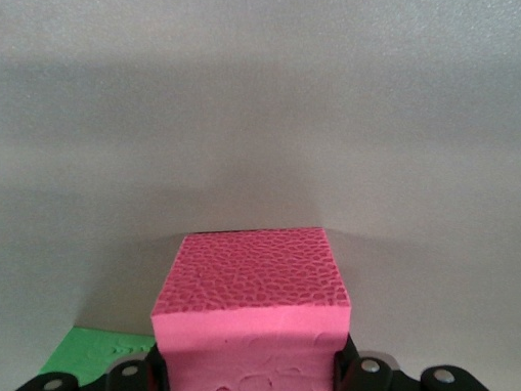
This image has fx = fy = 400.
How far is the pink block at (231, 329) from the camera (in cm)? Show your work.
True size ≈ 5.9 cm
Edges: (155, 331), (348, 327)
Apparent size = √((348 - 155)² + (331 - 327)²) = 193 px
Distance = focal length · true size / apparent size = 400 · 5.9 / 193 = 12.2 cm
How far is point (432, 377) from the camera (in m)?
0.106
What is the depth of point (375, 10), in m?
0.144
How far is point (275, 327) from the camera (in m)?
0.121
